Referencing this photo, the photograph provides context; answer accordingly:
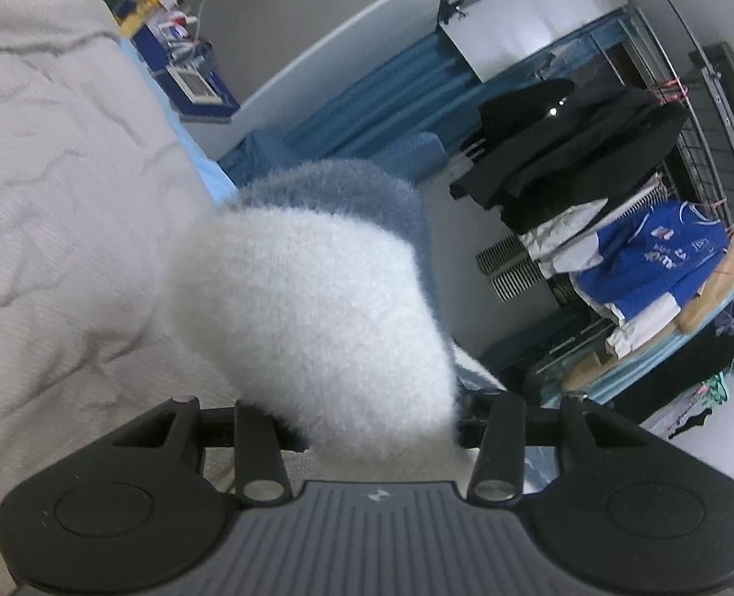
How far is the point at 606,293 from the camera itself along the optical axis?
3.996 ft

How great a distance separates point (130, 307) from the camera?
32.8cm

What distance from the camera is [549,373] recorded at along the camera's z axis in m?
1.565

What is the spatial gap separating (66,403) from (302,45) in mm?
1191

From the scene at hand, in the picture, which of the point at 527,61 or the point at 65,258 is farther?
the point at 527,61

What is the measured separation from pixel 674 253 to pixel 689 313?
0.252 m

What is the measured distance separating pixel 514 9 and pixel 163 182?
6.477 ft

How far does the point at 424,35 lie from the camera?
1601mm

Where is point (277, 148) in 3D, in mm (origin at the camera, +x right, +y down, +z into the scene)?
(-384, -631, 1547)

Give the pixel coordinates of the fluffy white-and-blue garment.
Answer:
(303,310)

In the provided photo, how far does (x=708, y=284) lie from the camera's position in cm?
108.4

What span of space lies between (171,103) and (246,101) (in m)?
0.392

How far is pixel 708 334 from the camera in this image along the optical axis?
1.261m

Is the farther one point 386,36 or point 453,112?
point 453,112

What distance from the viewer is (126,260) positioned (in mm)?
351

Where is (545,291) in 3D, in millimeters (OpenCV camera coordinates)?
(1054, -34, 2157)

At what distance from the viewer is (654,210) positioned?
126.5 cm
